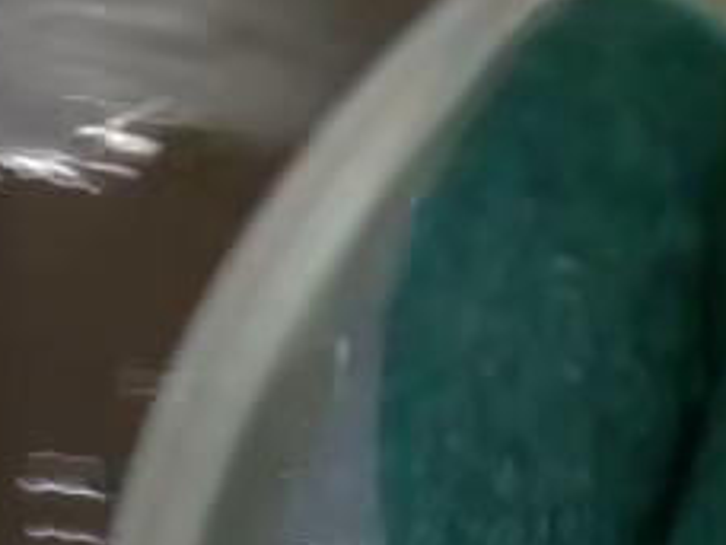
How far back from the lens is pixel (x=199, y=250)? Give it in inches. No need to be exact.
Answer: Pixel (x=199, y=250) sits 4 in from the camera.
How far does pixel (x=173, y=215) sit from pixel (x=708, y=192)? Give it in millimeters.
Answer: Straight-line distance, pixel (x=708, y=192) to pixel (x=173, y=215): 49 mm.
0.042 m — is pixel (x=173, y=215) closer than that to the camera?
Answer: No.
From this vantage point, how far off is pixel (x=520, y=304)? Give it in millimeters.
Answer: The z-distance from the camera to pixel (x=520, y=304) is 88 mm.
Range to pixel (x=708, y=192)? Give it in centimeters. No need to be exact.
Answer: The distance between the lens and pixel (x=708, y=192) is 9 cm.
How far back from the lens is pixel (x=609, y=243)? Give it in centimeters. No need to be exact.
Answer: Pixel (x=609, y=243) is at a depth of 9 cm.
